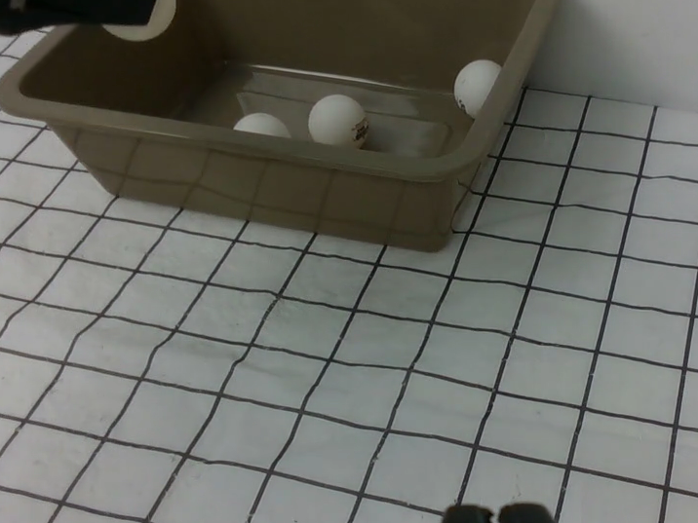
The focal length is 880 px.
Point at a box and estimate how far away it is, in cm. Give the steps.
Location: (292, 186)
Edges: (7, 113), (511, 113)
Apparent span = 511 - 7 = 504 px
True span ≈ 29.9 cm
Depth = focal length * true span / apparent span = 880 * 29.9 / 504 = 52.2 cm
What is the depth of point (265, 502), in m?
0.434
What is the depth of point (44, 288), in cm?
54.3
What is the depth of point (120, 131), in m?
0.505
